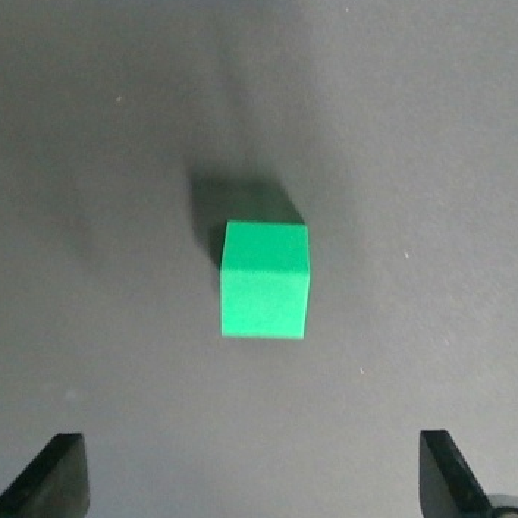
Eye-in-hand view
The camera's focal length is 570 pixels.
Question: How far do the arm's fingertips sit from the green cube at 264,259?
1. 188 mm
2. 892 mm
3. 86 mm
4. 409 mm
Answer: 3

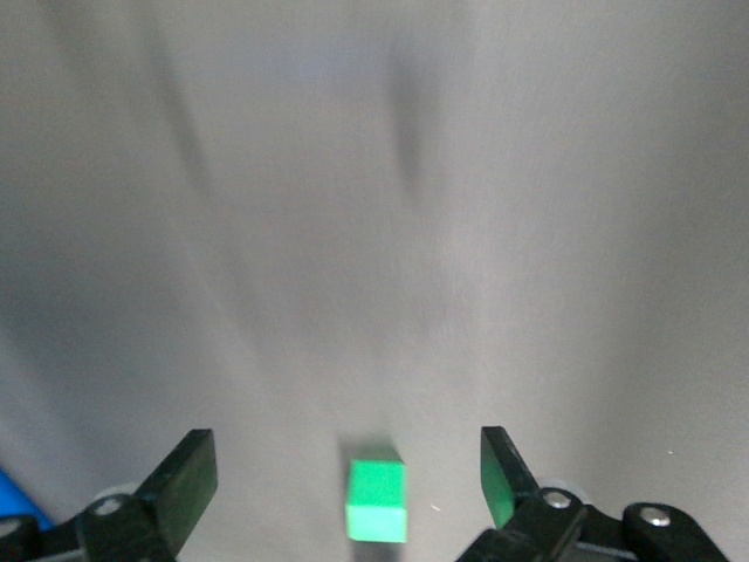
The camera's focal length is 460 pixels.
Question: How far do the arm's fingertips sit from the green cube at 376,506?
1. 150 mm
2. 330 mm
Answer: 1

